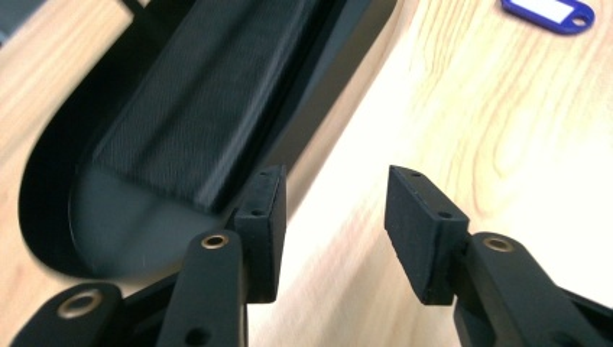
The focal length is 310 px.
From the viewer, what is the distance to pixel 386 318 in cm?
13.3

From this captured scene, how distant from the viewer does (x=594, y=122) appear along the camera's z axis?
143mm

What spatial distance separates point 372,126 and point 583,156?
95 millimetres

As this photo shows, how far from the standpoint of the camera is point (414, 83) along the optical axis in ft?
0.58

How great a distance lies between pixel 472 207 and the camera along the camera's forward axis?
14.2cm

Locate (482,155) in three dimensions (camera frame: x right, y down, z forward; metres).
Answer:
(0.084, -0.009, 0.150)

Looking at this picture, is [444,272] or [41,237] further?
[41,237]

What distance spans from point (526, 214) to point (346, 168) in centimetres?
8.3

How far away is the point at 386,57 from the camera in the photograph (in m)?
0.19

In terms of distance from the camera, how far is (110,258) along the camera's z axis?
181 millimetres

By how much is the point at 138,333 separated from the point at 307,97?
12.0 cm

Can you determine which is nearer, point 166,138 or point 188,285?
point 188,285

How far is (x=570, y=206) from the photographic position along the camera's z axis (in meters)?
0.13

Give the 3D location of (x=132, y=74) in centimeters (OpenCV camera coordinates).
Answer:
(-12.6, -7.2, 22.5)

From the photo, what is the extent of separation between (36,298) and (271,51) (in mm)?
206

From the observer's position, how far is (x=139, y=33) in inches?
8.48

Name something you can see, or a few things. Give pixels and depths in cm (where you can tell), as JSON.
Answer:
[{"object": "black oval tray", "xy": [51, 217], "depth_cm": 18.4}, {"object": "blue tag", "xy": [548, 12]}, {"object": "dark flat block", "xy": [203, 101], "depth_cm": 20.4}]

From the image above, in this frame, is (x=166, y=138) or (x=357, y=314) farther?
(x=166, y=138)
